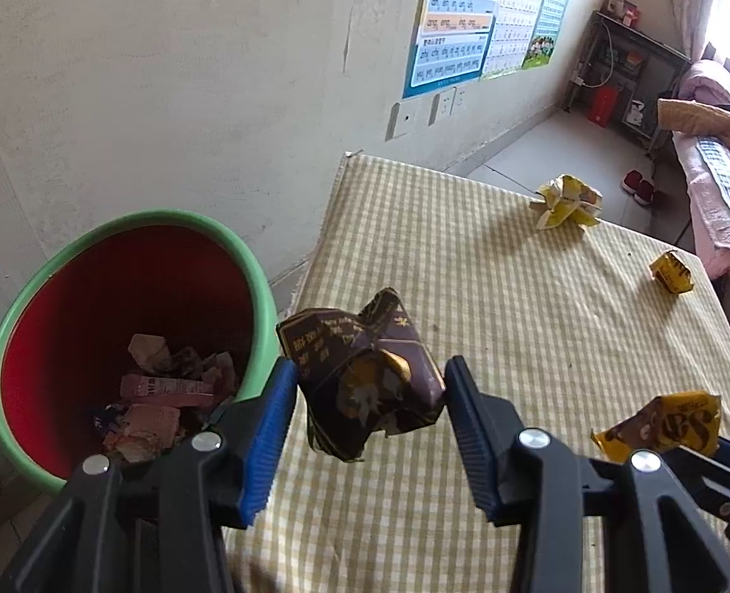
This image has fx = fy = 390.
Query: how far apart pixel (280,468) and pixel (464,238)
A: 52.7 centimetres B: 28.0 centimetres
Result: B
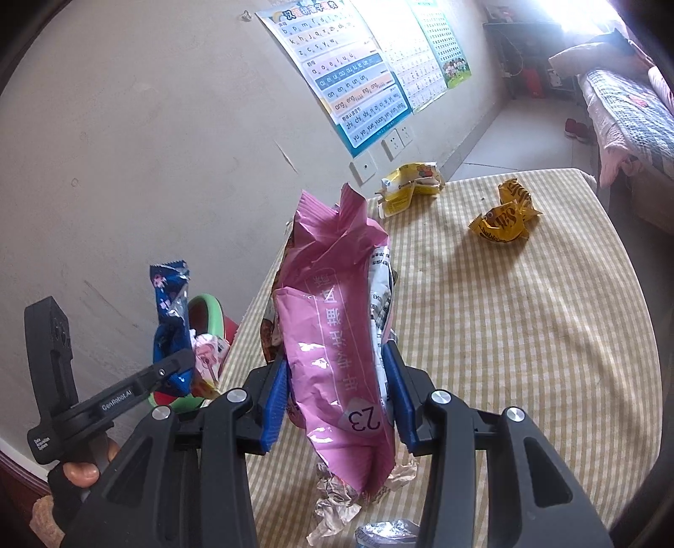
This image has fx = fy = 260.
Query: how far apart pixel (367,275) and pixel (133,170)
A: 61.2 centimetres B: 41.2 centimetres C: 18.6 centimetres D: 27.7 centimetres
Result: A
